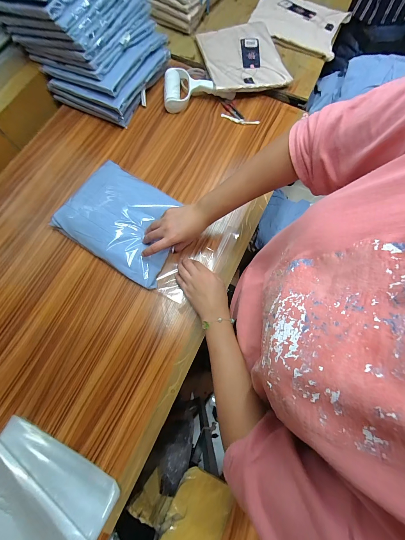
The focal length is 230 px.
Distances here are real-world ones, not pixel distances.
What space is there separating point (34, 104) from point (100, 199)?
358 millimetres

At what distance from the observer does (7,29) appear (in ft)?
1.699

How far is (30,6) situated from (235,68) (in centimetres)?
47.0

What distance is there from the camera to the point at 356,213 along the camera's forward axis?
20.4cm

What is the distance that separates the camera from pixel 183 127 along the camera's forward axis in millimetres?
632

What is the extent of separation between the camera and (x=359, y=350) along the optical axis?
164mm

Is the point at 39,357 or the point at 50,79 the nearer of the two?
the point at 39,357

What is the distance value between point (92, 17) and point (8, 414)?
2.624ft

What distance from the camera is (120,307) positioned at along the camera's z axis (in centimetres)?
48.0

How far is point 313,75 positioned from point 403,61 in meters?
0.312

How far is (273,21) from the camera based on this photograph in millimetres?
710

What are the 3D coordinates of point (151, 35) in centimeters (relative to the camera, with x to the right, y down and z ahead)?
(-13.3, -60.7, 59.7)

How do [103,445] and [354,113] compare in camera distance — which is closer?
[354,113]

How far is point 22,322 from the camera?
46.9cm

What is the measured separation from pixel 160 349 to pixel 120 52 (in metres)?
0.690

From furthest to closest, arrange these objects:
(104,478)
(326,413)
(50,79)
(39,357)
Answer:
(50,79) → (39,357) → (104,478) → (326,413)

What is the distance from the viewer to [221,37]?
69.0 centimetres

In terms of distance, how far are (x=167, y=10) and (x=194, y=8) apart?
0.077 meters

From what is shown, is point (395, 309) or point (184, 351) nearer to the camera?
point (395, 309)

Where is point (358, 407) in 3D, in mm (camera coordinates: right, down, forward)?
(98, 86, 145)

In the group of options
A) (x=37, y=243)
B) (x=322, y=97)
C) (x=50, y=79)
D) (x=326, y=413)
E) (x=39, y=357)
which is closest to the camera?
(x=326, y=413)

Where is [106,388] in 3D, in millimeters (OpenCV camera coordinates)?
(-181, 222, 434)

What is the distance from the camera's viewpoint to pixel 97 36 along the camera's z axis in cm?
50.0
